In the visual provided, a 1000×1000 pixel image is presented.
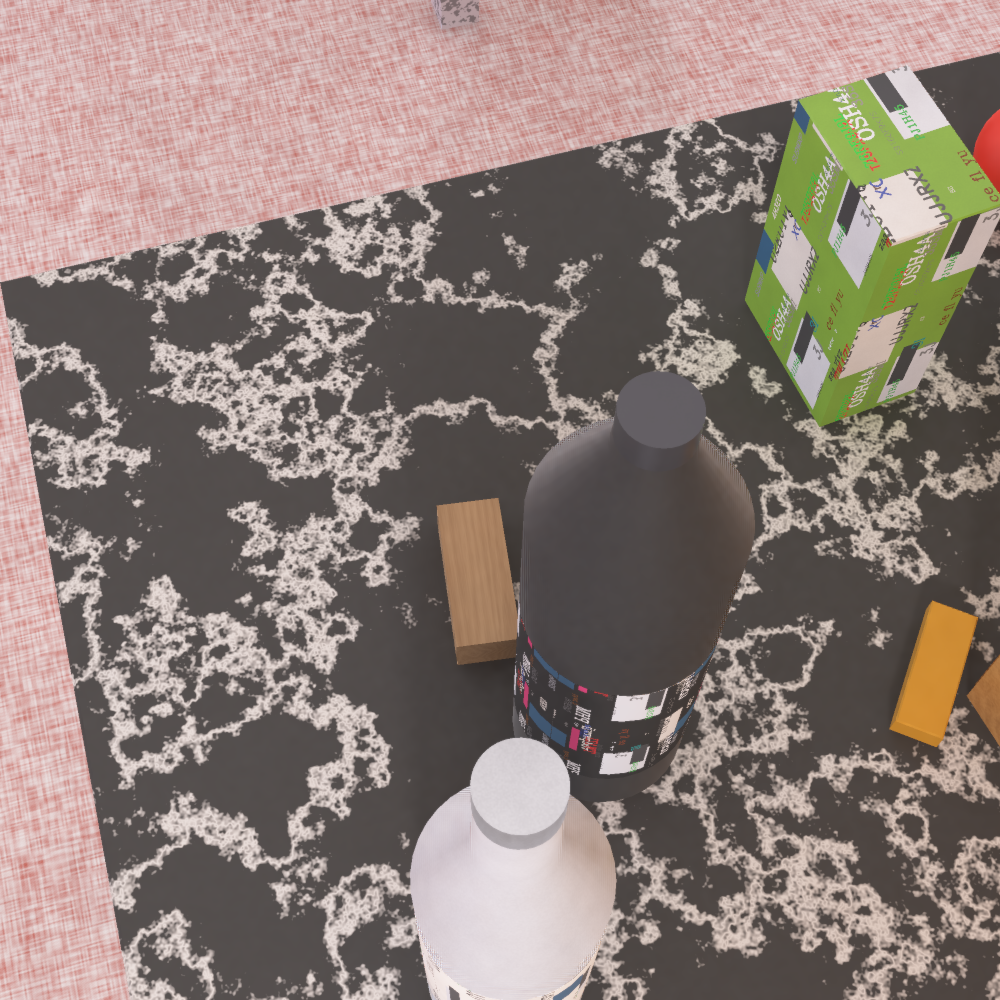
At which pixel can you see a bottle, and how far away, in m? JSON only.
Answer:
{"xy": [512, 882], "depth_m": 0.490}

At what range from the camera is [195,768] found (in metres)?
0.758

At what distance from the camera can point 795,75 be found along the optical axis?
1940 mm

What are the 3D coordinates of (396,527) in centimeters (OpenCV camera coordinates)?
(-5.7, 1.5, 82.2)

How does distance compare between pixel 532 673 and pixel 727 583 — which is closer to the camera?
pixel 727 583

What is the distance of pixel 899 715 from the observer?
29.90 inches

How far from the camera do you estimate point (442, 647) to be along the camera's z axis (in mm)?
790

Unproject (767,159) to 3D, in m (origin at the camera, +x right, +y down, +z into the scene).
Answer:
(0.170, -0.216, 0.945)

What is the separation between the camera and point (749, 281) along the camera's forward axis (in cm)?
90.1

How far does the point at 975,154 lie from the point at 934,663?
0.330 m

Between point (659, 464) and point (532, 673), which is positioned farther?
point (532, 673)

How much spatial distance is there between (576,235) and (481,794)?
536 millimetres

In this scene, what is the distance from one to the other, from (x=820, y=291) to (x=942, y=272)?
0.068 meters

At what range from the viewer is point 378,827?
74.5 centimetres

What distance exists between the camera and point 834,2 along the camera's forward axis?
2.001 metres

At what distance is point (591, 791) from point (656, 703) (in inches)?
4.88

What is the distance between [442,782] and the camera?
0.756 metres

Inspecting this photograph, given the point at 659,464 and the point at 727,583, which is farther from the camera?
the point at 727,583

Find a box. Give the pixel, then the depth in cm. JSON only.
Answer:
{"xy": [868, 242], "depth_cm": 72.3}
